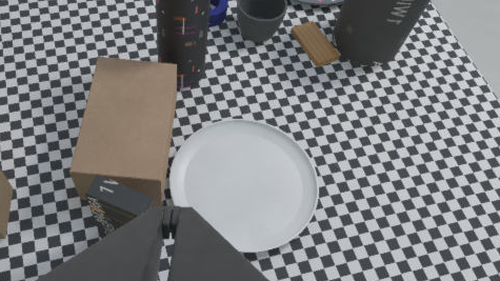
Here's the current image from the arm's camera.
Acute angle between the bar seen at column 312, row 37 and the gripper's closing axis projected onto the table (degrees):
64°
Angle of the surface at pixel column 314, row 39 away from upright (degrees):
90°
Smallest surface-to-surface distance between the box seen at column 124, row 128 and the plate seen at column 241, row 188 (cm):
0.4 cm
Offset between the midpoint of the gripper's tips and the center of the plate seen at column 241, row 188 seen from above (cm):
16.5 cm
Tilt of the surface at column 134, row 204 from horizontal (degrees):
0°
